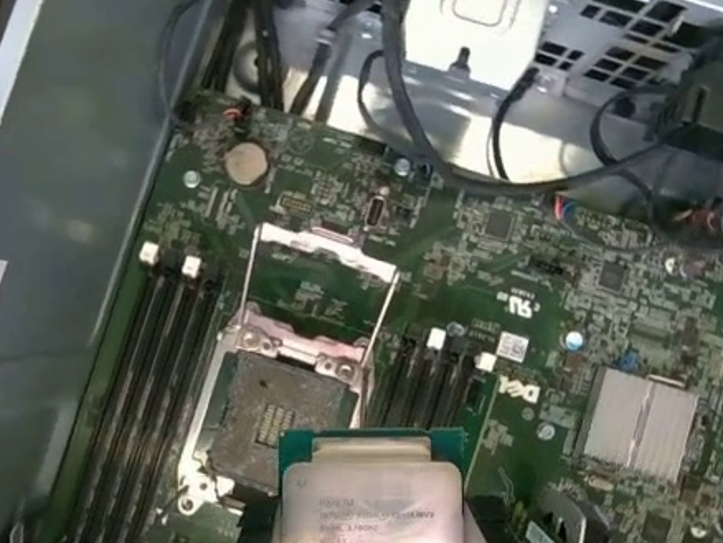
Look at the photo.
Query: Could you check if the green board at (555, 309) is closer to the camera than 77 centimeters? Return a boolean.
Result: True
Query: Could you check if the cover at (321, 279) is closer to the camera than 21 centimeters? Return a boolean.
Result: False
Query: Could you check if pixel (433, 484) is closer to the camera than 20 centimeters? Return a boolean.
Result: True
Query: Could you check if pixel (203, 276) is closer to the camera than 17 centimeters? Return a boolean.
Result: False
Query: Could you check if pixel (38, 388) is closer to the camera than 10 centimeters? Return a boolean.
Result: False
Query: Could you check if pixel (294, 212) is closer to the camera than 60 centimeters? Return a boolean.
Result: True
